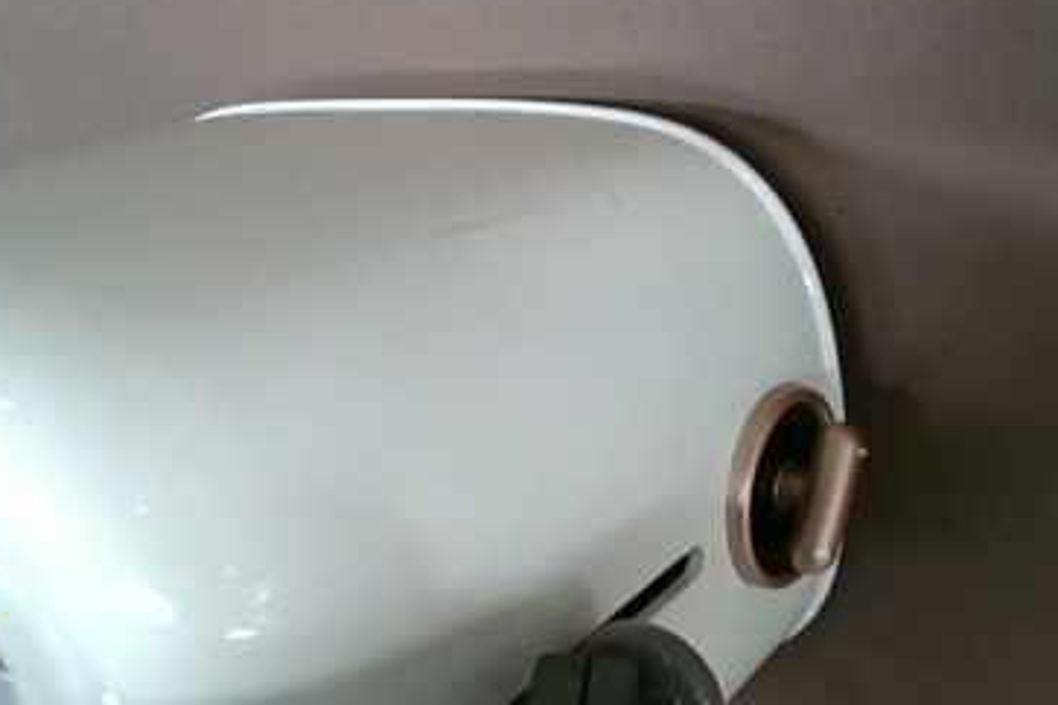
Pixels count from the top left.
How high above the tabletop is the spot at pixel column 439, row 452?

about 0.115 m

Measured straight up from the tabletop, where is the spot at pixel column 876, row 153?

about 0.000 m

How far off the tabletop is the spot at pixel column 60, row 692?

about 0.160 m

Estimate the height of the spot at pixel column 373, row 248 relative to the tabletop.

about 0.098 m

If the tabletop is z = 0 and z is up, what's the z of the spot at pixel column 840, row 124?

about 0.000 m

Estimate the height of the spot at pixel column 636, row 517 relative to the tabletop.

about 0.083 m

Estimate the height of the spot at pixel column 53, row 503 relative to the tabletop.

about 0.156 m

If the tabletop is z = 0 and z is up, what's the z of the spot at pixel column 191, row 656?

about 0.154 m

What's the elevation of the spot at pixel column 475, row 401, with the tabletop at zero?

about 0.106 m

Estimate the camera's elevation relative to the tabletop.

about 0.208 m

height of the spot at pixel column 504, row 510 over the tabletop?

about 0.109 m

